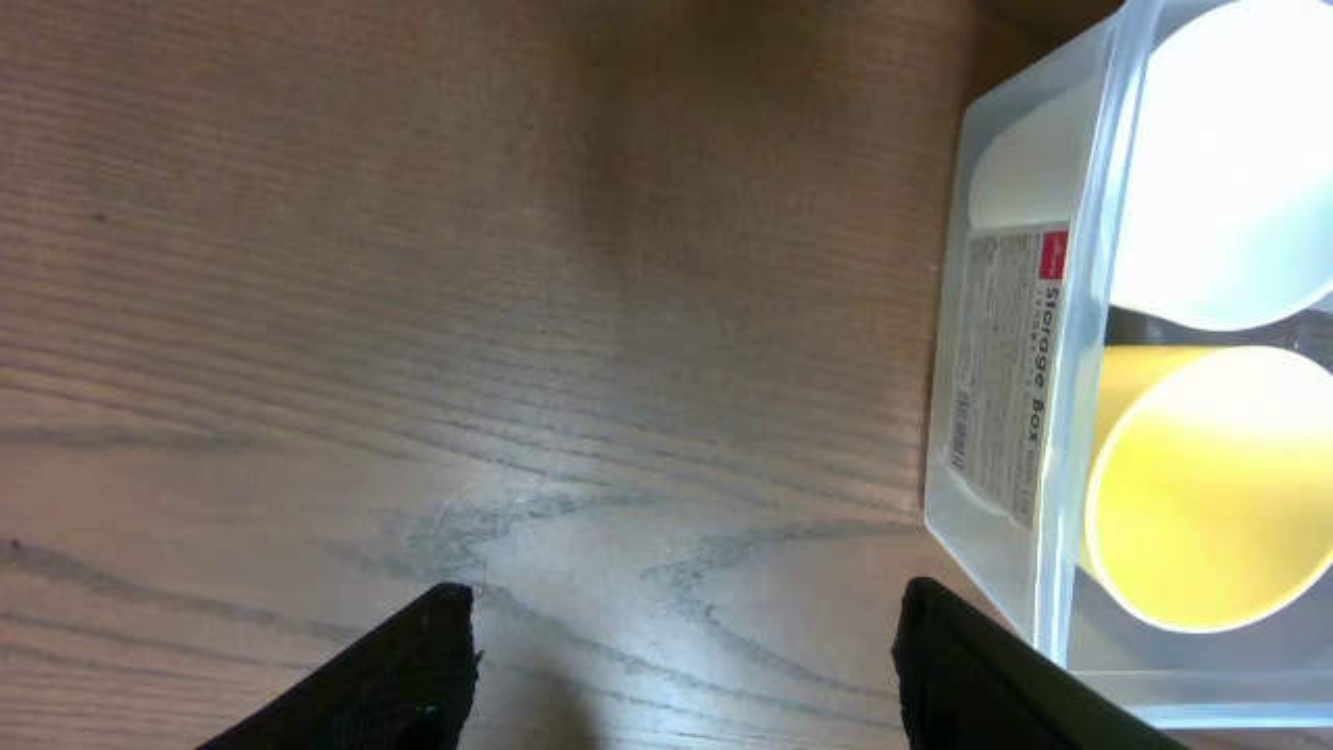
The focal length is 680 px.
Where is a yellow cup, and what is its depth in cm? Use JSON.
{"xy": [1211, 486], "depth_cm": 20.1}
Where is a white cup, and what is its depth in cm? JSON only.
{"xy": [1223, 251], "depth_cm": 17.2}
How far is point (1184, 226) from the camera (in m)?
0.170
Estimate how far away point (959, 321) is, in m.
0.239
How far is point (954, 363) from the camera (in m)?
0.242
